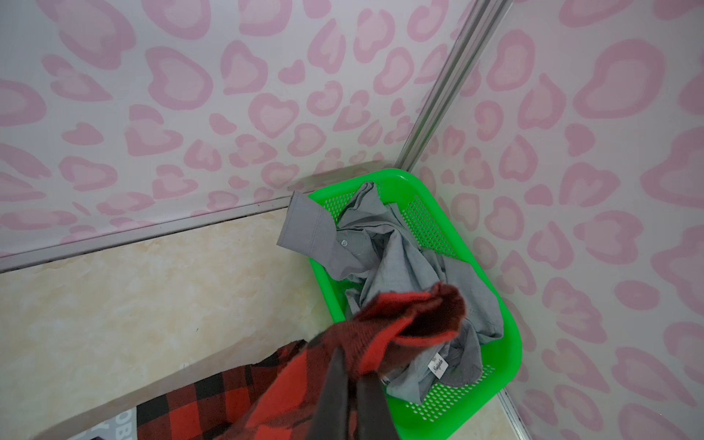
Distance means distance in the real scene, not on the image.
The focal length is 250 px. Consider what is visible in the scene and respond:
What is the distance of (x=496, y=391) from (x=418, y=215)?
0.288 metres

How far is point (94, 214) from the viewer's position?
0.397 m

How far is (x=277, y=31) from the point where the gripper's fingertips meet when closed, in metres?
0.335

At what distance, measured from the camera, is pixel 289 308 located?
0.429 metres

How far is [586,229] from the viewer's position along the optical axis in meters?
0.319

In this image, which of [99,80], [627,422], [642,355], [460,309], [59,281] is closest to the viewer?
[460,309]

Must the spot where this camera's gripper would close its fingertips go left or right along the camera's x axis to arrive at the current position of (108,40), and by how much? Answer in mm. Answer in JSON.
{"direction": "left", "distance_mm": 237}

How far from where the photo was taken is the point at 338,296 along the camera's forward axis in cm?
41.4

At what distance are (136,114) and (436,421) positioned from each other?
526 millimetres

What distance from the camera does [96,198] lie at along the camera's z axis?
37.7cm

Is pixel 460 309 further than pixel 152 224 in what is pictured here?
No

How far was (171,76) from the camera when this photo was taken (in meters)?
0.286

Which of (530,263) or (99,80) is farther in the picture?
(530,263)

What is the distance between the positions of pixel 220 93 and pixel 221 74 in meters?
0.026

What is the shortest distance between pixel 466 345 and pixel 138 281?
545mm

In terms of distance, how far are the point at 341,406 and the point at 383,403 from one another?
11 millimetres

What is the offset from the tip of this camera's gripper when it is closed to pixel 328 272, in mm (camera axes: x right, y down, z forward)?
(-34, 29, 311)

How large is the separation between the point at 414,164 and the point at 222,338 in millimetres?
504

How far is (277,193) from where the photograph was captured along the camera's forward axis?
529 mm

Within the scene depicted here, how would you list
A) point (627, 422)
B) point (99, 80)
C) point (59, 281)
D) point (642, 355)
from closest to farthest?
point (99, 80)
point (642, 355)
point (627, 422)
point (59, 281)

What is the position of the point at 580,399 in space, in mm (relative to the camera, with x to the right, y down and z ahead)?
(346, 250, 369)

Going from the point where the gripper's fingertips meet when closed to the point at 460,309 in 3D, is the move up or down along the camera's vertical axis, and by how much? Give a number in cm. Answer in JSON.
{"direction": "up", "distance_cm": 2.2}

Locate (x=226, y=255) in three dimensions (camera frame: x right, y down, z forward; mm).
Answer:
(-224, 58, 448)

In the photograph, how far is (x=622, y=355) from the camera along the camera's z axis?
1.029ft

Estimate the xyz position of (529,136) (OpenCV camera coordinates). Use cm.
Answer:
(25.9, -11.4, 35.5)

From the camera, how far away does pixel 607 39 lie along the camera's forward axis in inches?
10.38

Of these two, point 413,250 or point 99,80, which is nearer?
point 99,80
